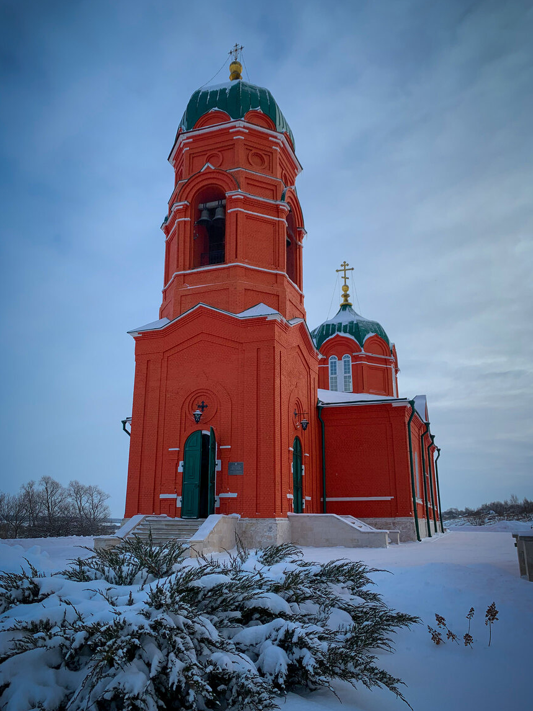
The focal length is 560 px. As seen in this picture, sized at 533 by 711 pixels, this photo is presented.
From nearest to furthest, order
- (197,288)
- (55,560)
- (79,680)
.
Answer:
(79,680)
(55,560)
(197,288)

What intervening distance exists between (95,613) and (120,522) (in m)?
12.3

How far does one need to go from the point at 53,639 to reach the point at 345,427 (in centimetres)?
1589

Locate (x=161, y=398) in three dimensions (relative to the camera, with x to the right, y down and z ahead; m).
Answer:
(-2.94, 1.20, 15.51)

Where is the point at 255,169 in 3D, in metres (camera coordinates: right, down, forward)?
(-0.34, -5.72, 17.13)

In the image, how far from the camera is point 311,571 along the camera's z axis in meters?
5.50

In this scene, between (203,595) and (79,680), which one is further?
(203,595)

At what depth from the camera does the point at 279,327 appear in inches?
593

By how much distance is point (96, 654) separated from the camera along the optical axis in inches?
131

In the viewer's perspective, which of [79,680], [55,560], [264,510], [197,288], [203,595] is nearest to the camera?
[79,680]

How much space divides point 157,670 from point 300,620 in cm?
150

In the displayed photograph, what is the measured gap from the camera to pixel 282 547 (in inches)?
246

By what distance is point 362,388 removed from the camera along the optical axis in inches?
1081

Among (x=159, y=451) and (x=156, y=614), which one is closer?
(x=156, y=614)

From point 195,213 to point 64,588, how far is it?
47.1 ft

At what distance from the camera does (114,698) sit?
3.28 m

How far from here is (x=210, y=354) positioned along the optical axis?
1532 cm

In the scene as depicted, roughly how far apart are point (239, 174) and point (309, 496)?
9948mm

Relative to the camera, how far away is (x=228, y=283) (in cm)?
1581

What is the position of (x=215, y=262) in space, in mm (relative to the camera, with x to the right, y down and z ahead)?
(-1597, -2932, 17455)

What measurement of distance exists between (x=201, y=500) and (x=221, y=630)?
1064 cm

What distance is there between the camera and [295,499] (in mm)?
16140

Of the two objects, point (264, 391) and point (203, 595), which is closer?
point (203, 595)
